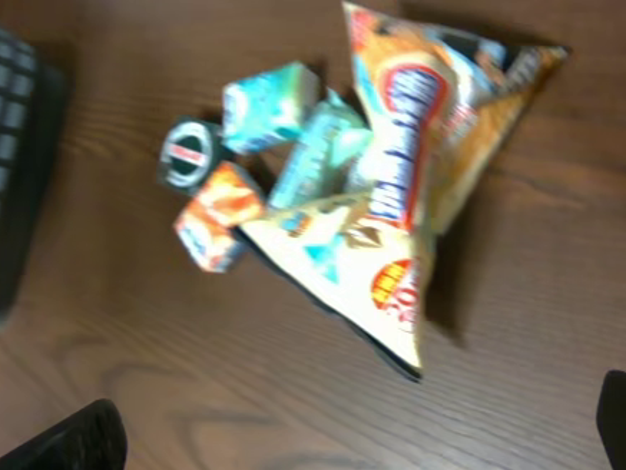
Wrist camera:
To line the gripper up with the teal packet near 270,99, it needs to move 6 cm left.
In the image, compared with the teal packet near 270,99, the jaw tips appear lower.
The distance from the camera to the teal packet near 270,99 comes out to 34 cm.
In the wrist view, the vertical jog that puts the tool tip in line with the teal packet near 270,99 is 3 cm up.
